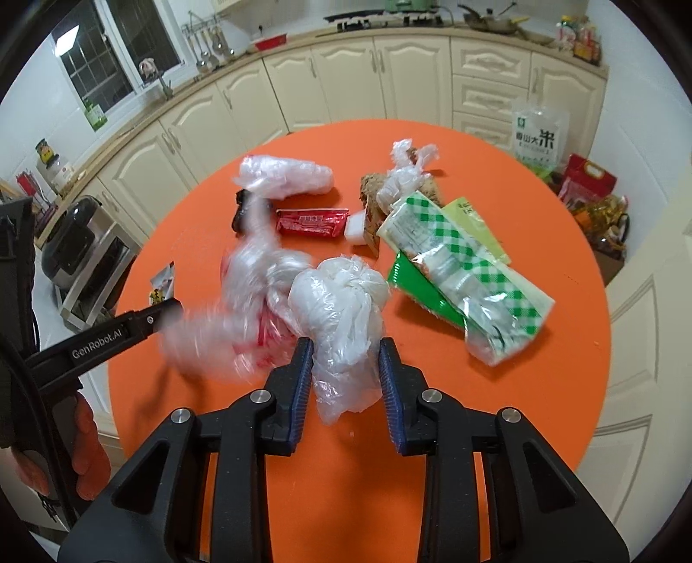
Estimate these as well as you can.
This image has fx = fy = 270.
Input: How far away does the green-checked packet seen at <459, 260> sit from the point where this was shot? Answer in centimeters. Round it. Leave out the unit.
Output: 18
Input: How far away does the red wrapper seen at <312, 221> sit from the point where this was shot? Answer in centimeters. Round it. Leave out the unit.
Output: 26
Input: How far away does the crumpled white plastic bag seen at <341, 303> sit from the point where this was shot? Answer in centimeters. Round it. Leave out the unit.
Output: 11
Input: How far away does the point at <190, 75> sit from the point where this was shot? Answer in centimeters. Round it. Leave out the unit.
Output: 138
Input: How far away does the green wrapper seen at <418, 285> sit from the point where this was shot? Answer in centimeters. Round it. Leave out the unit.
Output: 18
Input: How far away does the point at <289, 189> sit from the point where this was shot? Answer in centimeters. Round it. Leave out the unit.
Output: 26
